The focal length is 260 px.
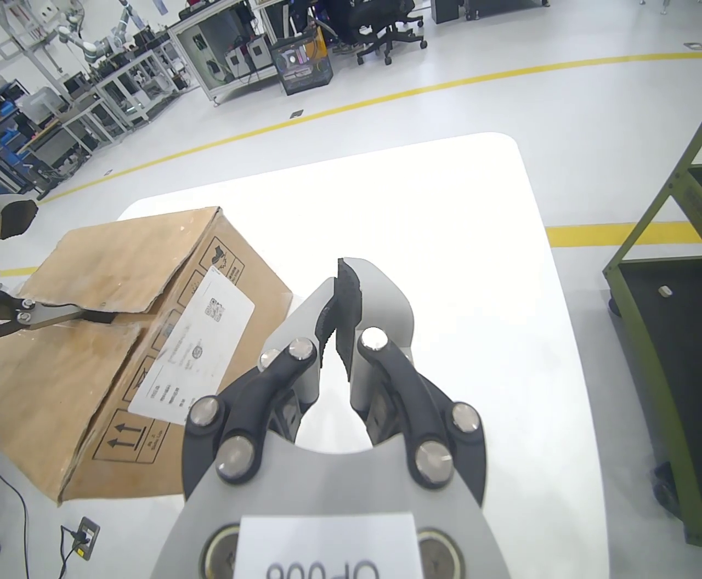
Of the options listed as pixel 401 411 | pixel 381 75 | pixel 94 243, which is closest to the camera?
pixel 401 411

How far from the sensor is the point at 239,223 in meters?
0.519

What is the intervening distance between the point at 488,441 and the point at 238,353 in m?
0.247

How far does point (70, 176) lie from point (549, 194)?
5802 millimetres

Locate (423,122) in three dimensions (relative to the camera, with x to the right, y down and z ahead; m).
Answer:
(0.497, -0.975, 1.658)

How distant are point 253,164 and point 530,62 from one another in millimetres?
2120

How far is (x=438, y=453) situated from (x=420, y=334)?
243 millimetres

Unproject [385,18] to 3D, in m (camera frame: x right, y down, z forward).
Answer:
(0.358, -2.276, 2.220)

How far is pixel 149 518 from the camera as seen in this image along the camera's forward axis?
0.850 ft

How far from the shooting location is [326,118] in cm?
207.3

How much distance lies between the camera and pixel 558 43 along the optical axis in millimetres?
1774

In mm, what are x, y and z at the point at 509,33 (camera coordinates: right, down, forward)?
(1403, -2052, 2064)

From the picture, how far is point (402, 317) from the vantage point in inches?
3.82

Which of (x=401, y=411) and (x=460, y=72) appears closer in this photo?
(x=401, y=411)

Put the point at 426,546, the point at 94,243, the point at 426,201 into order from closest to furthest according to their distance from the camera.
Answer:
the point at 426,546 → the point at 94,243 → the point at 426,201

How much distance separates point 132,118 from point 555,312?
5352 mm

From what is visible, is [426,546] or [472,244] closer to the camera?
[426,546]

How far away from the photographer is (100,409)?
161mm

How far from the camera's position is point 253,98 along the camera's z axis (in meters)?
2.864

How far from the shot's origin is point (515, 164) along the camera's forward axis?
381 mm

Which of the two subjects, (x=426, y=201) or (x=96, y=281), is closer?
(x=96, y=281)

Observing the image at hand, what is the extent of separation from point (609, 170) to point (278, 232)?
145.8cm

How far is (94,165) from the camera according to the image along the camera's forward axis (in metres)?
3.518
